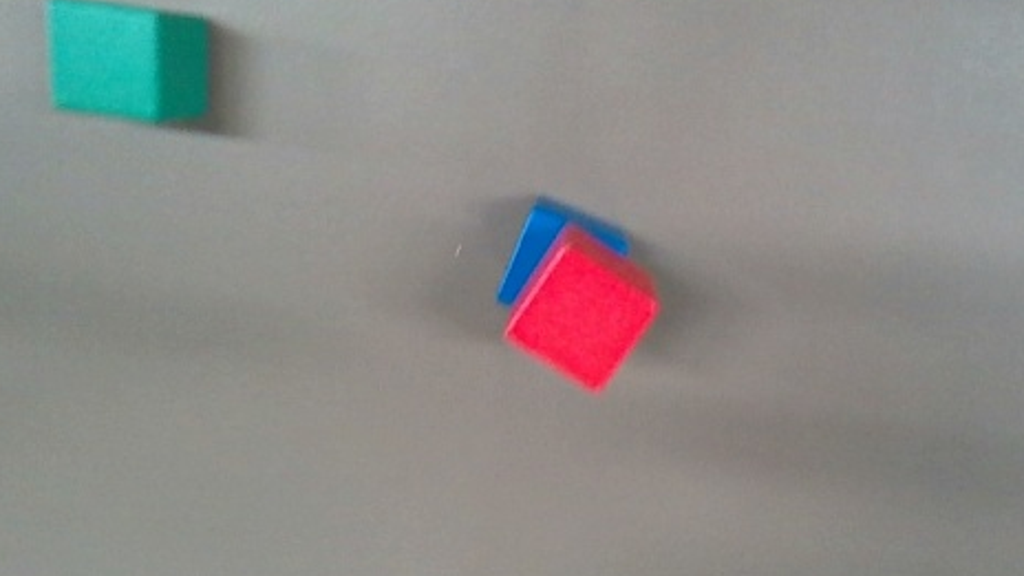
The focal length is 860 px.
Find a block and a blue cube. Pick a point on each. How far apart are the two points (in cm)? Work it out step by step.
Block: at (126, 60), depth ≈ 37.2 cm
Blue cube: at (548, 215), depth ≈ 40.3 cm
Difference in the image plane ≈ 19.5 cm
Depth difference = 40.3 − 37.2 = 3.1 cm
Total distance = √(difference in the image plane² + depth difference²) = √(19.5² + 3.1²) = 19.7 cm
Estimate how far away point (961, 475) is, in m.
0.481
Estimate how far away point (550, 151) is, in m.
0.432
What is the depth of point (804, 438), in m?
0.474
